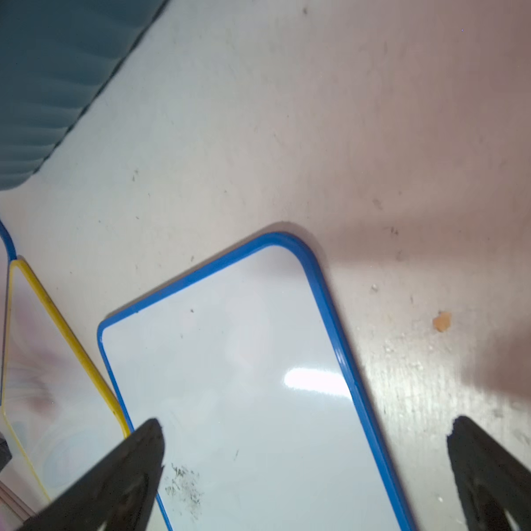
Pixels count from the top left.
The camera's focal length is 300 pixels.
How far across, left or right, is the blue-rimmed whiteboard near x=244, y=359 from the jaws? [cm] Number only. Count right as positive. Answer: -3.9
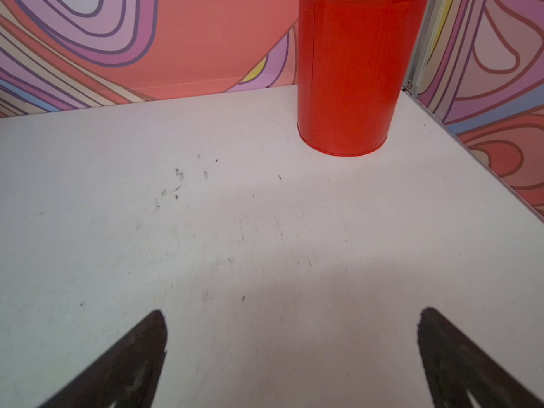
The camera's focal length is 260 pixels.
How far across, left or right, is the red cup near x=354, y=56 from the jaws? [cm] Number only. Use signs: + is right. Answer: +4.9
